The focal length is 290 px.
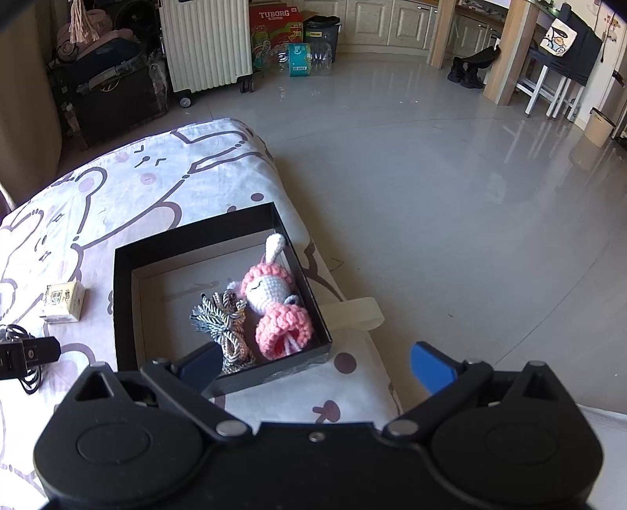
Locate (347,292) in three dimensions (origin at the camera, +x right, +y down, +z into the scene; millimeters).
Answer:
(51, 38, 542)

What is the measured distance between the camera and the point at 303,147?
31.62 inches

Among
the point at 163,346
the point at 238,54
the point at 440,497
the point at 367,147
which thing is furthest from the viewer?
the point at 238,54

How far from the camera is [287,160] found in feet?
2.515

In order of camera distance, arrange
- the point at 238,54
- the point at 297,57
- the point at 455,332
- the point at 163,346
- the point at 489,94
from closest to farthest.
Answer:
the point at 163,346 < the point at 455,332 < the point at 238,54 < the point at 297,57 < the point at 489,94

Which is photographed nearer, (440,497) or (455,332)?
(440,497)

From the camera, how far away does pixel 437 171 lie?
0.777 meters

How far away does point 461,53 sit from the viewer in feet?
5.385

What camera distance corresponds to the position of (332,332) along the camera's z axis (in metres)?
0.325

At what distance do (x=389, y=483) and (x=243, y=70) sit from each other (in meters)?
1.316

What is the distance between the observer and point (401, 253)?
599 mm

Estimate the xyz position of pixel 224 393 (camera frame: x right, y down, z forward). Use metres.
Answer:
(-0.096, 0.122, 0.265)

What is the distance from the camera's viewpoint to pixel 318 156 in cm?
78.1

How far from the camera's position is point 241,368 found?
0.845ft

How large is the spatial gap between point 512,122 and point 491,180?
741 millimetres

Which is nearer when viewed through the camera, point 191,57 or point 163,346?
point 163,346

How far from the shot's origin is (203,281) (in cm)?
33.8

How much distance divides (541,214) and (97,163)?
4.049ft

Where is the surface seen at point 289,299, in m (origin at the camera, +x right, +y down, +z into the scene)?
(-0.029, 0.027, 0.286)

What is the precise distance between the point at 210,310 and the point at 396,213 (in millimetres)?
516

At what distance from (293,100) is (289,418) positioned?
110.6cm

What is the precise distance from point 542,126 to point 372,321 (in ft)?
5.873

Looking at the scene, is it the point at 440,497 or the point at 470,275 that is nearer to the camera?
the point at 440,497
